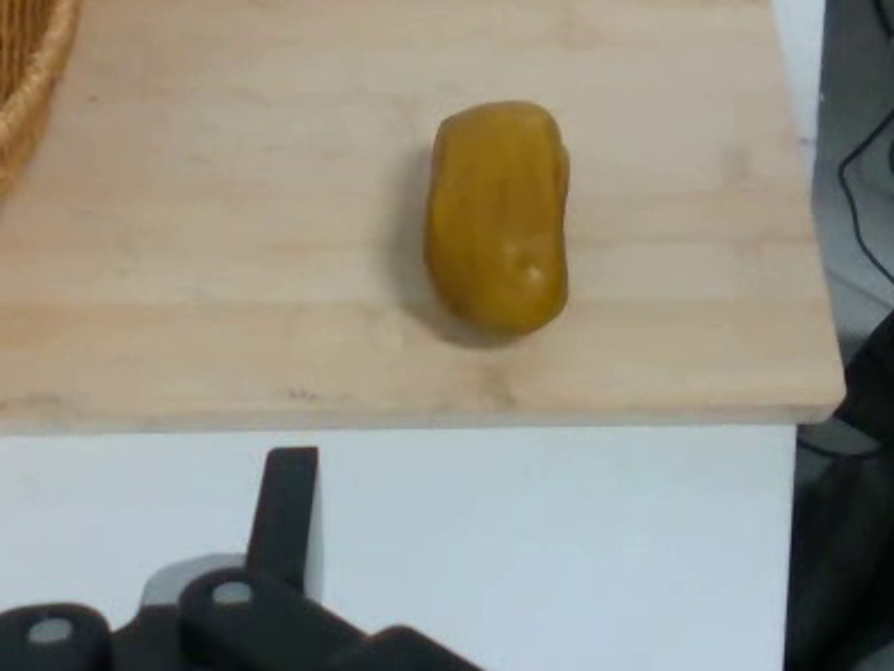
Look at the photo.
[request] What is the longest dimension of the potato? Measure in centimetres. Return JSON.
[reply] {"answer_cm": 9.0}
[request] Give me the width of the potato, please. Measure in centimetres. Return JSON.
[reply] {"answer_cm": 5.1}
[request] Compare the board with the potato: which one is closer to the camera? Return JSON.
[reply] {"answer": "potato"}
